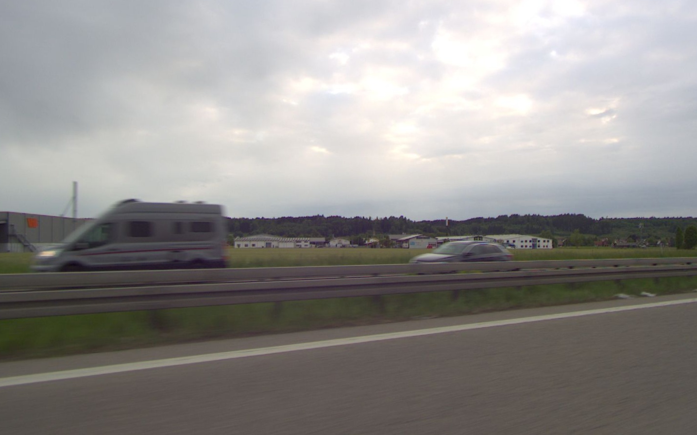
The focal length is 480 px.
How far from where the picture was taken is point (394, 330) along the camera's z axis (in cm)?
728

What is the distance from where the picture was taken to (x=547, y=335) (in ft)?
23.3

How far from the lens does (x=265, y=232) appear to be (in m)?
17.5

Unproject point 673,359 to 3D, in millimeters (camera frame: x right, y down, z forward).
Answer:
(3911, 1646, 5799)

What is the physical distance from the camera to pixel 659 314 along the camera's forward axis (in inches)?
367

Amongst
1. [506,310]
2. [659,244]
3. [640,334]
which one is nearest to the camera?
[640,334]

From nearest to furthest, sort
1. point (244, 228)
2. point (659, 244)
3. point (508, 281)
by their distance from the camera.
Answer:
1. point (508, 281)
2. point (244, 228)
3. point (659, 244)

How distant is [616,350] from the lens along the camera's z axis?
612 centimetres

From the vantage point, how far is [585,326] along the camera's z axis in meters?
7.88

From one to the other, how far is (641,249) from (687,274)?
37.1 meters

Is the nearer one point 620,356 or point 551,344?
point 620,356

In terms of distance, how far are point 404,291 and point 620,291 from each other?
6.77 meters

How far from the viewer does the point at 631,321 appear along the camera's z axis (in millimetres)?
8325

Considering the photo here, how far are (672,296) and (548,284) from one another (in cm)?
357

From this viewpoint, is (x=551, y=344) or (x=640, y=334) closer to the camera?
(x=551, y=344)

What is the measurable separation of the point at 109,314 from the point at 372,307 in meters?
4.24

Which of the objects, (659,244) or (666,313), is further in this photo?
(659,244)

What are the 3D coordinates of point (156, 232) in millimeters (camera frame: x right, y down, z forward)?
(-6389, 466, 15755)

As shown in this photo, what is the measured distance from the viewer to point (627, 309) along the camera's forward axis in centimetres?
982

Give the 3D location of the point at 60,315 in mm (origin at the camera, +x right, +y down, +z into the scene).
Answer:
(-3706, 1214, 6038)

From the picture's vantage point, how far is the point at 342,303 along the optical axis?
832 centimetres

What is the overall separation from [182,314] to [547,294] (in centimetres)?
790

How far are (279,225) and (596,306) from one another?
11.1m
